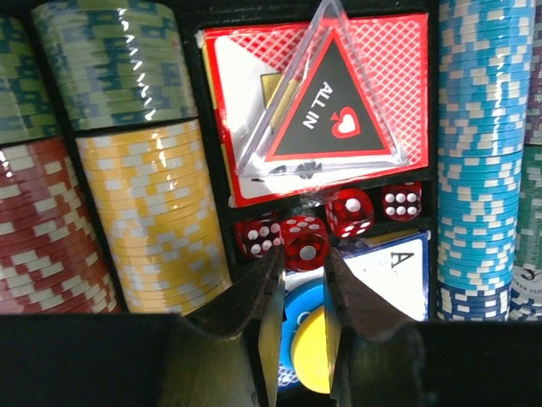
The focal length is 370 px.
Taking depth into account, the yellow disc seen at [185, 131] and the red die seen at [305, 237] are 6 cm apart.
